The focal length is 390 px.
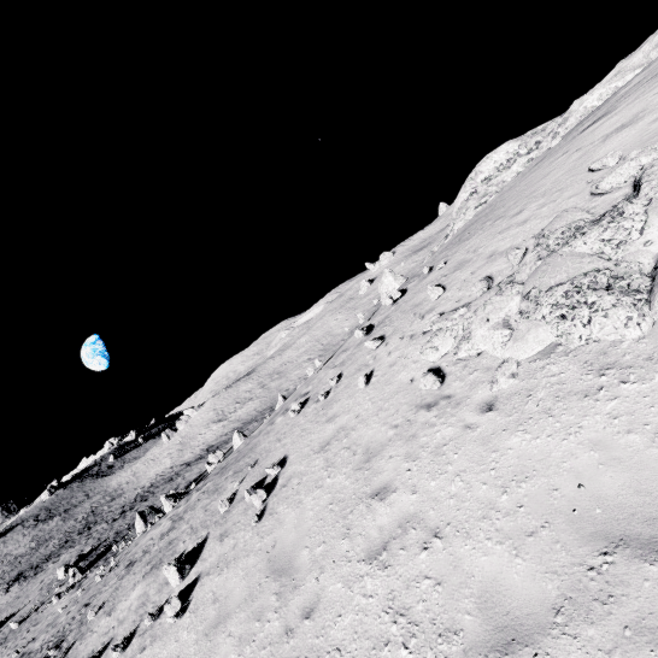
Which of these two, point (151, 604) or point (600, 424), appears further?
point (151, 604)

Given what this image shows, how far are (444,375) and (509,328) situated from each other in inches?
66.7

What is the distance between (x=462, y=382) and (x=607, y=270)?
3.03m

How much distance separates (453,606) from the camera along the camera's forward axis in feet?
14.8

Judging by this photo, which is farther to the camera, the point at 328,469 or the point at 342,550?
the point at 328,469

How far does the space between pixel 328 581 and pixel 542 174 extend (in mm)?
13497

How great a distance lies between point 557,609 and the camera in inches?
150

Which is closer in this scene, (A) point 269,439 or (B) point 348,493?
(B) point 348,493

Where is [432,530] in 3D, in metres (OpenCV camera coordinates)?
(1.42, 2.80, 5.46)

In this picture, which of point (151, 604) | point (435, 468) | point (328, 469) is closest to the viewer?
point (435, 468)

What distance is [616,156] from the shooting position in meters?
9.17

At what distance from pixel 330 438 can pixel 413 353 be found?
3.05m

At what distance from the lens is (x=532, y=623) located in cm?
387

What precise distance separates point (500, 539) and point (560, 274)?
4676 millimetres

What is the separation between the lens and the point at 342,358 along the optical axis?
14.8 meters

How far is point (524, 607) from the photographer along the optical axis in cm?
401

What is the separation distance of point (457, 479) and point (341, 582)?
234 cm

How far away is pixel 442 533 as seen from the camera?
5314 millimetres

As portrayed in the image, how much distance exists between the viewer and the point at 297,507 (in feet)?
28.3

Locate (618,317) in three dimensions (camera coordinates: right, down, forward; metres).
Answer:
(4.03, -0.16, 5.43)

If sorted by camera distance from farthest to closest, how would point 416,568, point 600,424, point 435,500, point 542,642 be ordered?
point 435,500 > point 416,568 > point 600,424 > point 542,642

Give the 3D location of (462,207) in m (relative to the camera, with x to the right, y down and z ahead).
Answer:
(7.10, -6.48, 20.57)

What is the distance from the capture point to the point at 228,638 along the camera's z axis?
6.88 m
